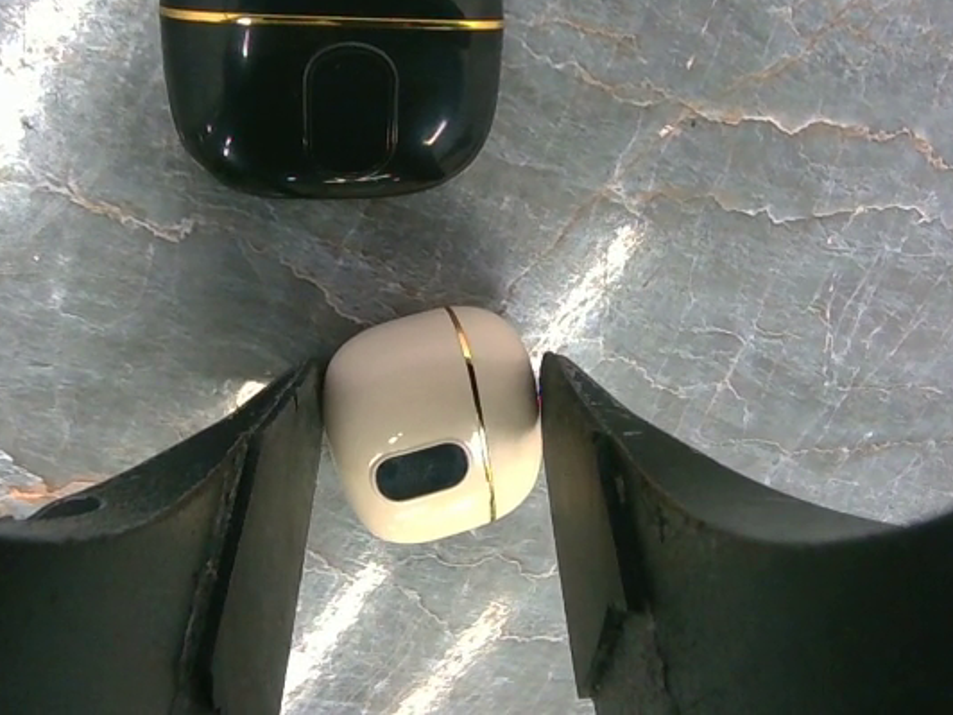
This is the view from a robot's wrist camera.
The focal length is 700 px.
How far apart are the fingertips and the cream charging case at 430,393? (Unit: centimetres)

Distance is 1.5 centimetres.

